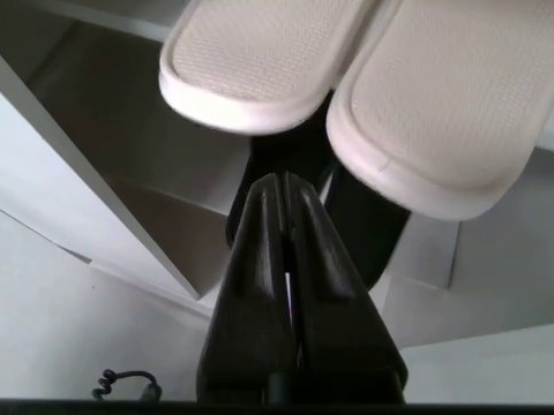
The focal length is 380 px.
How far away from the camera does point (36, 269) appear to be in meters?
0.79

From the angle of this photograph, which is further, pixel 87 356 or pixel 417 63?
pixel 87 356

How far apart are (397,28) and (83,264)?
0.80m

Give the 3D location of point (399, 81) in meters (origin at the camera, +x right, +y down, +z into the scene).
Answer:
(0.062, -0.064, 0.193)

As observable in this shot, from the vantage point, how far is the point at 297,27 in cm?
19.4

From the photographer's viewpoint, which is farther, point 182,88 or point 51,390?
point 51,390

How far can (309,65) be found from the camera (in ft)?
0.61

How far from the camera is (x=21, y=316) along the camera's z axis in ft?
2.44

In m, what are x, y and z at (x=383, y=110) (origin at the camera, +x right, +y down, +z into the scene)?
(0.052, -0.048, 0.187)

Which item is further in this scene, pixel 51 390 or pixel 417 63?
pixel 51 390

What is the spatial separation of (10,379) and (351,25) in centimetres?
86.2

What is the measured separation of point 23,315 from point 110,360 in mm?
219

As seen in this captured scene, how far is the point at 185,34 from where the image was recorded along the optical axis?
198 millimetres

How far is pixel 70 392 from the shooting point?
691 mm

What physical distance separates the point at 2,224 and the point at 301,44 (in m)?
0.93

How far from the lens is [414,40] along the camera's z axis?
20.2cm

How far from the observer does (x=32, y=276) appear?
78.2 cm

